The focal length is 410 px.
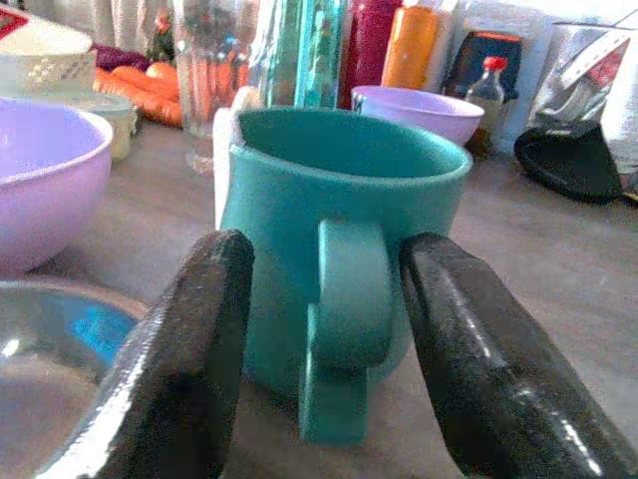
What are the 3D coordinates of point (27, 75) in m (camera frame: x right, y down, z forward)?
(-0.243, -0.133, 0.341)

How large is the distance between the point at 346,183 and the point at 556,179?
0.391 metres

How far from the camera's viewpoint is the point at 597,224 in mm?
345

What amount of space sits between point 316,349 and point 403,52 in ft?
1.586

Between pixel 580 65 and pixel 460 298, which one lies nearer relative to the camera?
pixel 460 298

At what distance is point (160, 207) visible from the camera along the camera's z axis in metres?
0.277

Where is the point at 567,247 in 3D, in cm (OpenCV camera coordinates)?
(18.3, 1.0, 29.7)

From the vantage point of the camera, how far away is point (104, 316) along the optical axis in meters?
0.143

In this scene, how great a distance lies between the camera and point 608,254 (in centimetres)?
29.5

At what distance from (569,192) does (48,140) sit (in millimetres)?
432

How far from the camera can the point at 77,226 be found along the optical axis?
0.198m

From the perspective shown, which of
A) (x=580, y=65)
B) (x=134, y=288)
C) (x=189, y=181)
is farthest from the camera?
(x=580, y=65)

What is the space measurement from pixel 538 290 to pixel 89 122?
10.77 inches

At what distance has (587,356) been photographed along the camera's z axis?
7.58 inches

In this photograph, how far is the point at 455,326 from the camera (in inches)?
2.51

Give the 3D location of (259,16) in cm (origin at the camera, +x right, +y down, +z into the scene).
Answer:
(-4.4, -16.3, 30.4)

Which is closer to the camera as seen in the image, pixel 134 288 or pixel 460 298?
pixel 460 298

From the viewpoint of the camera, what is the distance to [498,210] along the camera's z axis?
0.350m

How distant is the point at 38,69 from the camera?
34.5cm

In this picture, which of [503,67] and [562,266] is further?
[503,67]

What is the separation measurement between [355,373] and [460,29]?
1.707ft

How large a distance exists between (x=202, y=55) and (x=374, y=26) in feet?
0.987

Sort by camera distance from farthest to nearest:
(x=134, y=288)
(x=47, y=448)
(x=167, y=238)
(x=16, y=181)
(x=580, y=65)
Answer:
(x=580, y=65), (x=167, y=238), (x=134, y=288), (x=16, y=181), (x=47, y=448)
